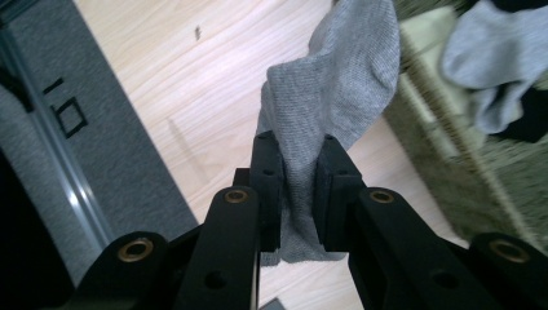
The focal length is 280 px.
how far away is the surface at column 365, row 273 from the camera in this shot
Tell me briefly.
Estimated at 7.4 centimetres.
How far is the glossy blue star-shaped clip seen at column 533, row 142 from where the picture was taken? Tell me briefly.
I don't see the glossy blue star-shaped clip anywhere in the frame.
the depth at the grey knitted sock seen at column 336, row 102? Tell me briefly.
Approximately 11.6 centimetres.
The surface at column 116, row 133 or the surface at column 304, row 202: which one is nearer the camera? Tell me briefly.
That's the surface at column 304, row 202.
